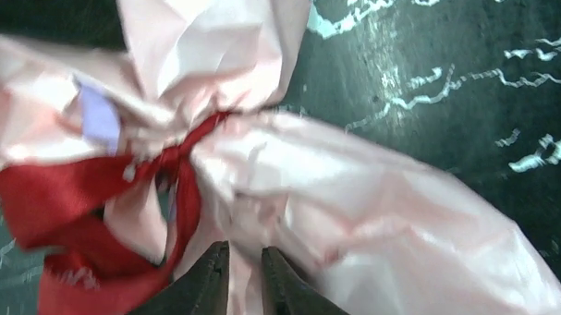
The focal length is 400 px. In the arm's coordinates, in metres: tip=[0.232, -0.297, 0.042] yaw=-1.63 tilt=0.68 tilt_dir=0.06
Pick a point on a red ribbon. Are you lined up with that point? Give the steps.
Red ribbon: at (100, 279)
Going straight down, the gripper lands at: (243, 251)
Offset right in the picture ≈ -0.051 m
Offset up in the picture ≈ -0.010 m
Picture right, in the arm's axes = (cos(yaw), sin(yaw)) = (cos(-1.63), sin(-1.63)) = (-0.059, -0.998)
Picture up, in the arm's axes = (-sin(yaw), cos(yaw)) = (0.998, -0.059)
Move = offset right × picture right + offset up × picture up = -0.051 × (-0.059, -0.998) + (-0.010) × (0.998, -0.059) = (-0.007, 0.051) m
Target = tip + move = (0.232, -0.297) + (-0.007, 0.051) = (0.225, -0.246) m
Length of the move = √((-0.007)² + 0.051²) = 0.051 m
Lined up (within 0.02 m)? 0.051 ≥ 0.02, so no
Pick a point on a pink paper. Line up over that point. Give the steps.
Pink paper: at (410, 251)
Going straight down, the gripper lands at: (243, 251)
Offset right in the picture ≈ 0.056 m
Offset up in the picture ≈ 0.006 m
Picture right, in the arm's axes = (cos(yaw), sin(yaw)) = (cos(-1.63), sin(-1.63)) = (-0.059, -0.998)
Picture up, in the arm's axes = (-sin(yaw), cos(yaw)) = (0.998, -0.059)
Move = offset right × picture right + offset up × picture up = 0.056 × (-0.059, -0.998) + 0.006 × (0.998, -0.059) = (0.003, -0.056) m
Target = tip + move = (0.232, -0.297) + (0.003, -0.056) = (0.235, -0.353) m
Length of the move = √(0.003² + (-0.056)²) = 0.056 m
Lined up before moving (within 0.02 m)? 0.056 ≥ 0.02, so no
